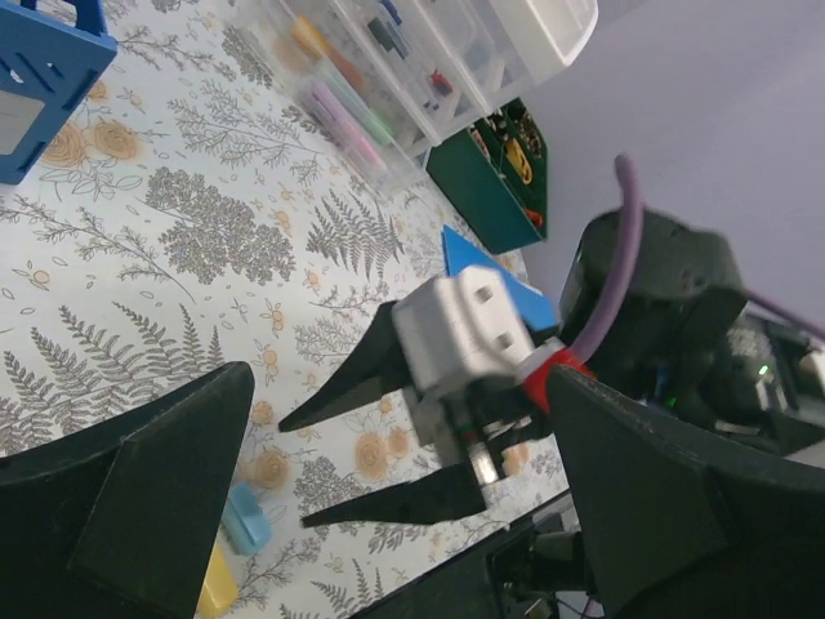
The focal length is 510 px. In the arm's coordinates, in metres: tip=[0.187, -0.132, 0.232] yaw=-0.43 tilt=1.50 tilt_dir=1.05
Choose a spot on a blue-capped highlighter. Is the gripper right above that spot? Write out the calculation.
Blue-capped highlighter: pixel (245, 521)
Where the gripper would land: (74, 486)
Offset right in the picture ≈ 0.095 m
Offset up in the picture ≈ -0.004 m
Picture right, in the arm's axes = (cos(yaw), sin(yaw)) = (cos(-0.43), sin(-0.43)) = (0.909, -0.417)
Picture up, in the arm's axes = (-sin(yaw), cos(yaw)) = (0.417, 0.909)
Move = offset right × picture right + offset up × picture up = 0.095 × (0.909, -0.417) + (-0.004) × (0.417, 0.909) = (0.085, -0.043) m
Goal = tip + move = (0.187, -0.132) + (0.085, -0.043) = (0.272, -0.175) m
Length of the move = √(0.085² + (-0.043)²) = 0.095 m
Lined up (within 0.02 m)? 0.095 ≥ 0.02, so no
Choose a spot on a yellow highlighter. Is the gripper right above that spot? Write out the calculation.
Yellow highlighter: pixel (219, 593)
Where the gripper would land: (74, 486)
Offset right in the picture ≈ 0.085 m
Offset up in the picture ≈ -0.044 m
Picture right, in the arm's axes = (cos(yaw), sin(yaw)) = (cos(-0.43), sin(-0.43)) = (0.909, -0.417)
Picture up, in the arm's axes = (-sin(yaw), cos(yaw)) = (0.417, 0.909)
Move = offset right × picture right + offset up × picture up = 0.085 × (0.909, -0.417) + (-0.044) × (0.417, 0.909) = (0.059, -0.075) m
Goal = tip + move = (0.187, -0.132) + (0.059, -0.075) = (0.246, -0.207) m
Length of the move = √(0.059² + (-0.075)²) = 0.095 m
Lined up (within 0.02 m)? 0.095 ≥ 0.02, so no
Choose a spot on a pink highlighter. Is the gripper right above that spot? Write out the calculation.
Pink highlighter: pixel (322, 96)
Where the gripper would land: (74, 486)
Offset right in the picture ≈ 0.084 m
Offset up in the picture ≈ 0.398 m
Picture right, in the arm's axes = (cos(yaw), sin(yaw)) = (cos(-0.43), sin(-0.43)) = (0.909, -0.417)
Picture up, in the arm's axes = (-sin(yaw), cos(yaw)) = (0.417, 0.909)
Move = offset right × picture right + offset up × picture up = 0.084 × (0.909, -0.417) + 0.398 × (0.417, 0.909) = (0.242, 0.327) m
Goal = tip + move = (0.187, -0.132) + (0.242, 0.327) = (0.429, 0.195) m
Length of the move = √(0.242² + 0.327²) = 0.407 m
Lined up (within 0.02 m)? 0.407 ≥ 0.02, so no
